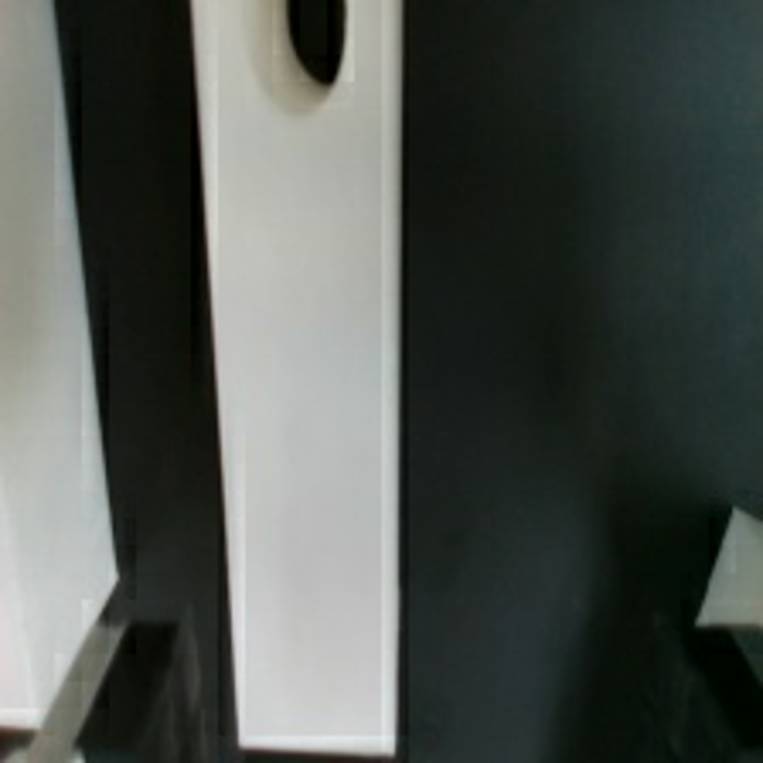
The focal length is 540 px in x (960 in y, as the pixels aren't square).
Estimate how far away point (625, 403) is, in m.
0.120
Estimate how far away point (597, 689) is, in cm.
13.5
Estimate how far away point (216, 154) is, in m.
0.084
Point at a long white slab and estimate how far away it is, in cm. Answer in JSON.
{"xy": [301, 410], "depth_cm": 9.1}
